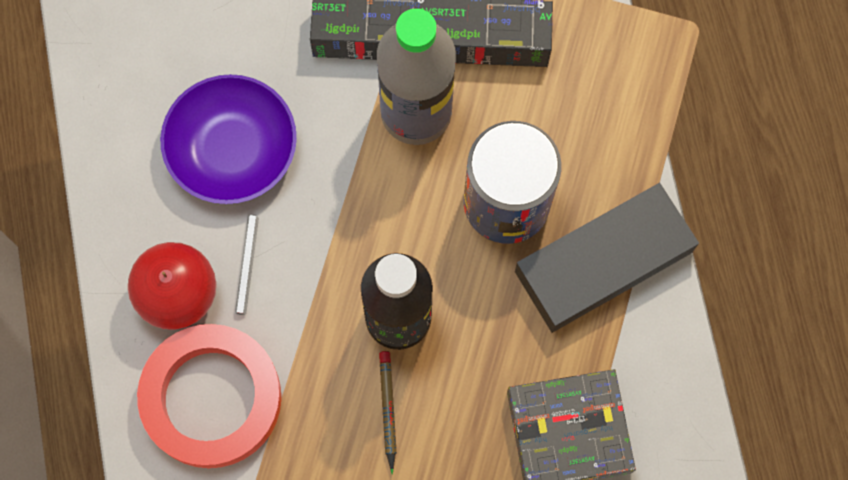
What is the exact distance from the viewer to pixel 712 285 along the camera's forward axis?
2.229 metres

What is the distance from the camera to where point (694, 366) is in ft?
4.093

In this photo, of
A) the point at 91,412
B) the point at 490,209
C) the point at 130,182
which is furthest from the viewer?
the point at 91,412

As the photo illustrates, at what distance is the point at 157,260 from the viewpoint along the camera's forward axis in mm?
1203

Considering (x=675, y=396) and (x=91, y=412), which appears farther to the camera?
(x=91, y=412)

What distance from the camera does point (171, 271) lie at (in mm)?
1198

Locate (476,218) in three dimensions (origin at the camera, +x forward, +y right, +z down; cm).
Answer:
(123.6, 4.3, -1.8)

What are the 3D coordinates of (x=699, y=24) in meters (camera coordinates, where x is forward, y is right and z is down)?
(2.336, 0.428, -0.335)

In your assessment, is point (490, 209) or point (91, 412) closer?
point (490, 209)

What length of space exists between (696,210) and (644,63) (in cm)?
97.5

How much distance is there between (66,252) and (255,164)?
1030 mm

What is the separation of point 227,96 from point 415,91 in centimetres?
20.5

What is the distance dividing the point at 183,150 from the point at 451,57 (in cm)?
26.2

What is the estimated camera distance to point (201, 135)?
1.293 meters

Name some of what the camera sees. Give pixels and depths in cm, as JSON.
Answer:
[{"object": "block", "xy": [605, 257], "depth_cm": 123.6}]

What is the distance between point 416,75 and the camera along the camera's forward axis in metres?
1.157

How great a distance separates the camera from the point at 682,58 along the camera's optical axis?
1.316m

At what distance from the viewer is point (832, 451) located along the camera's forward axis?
7.110ft
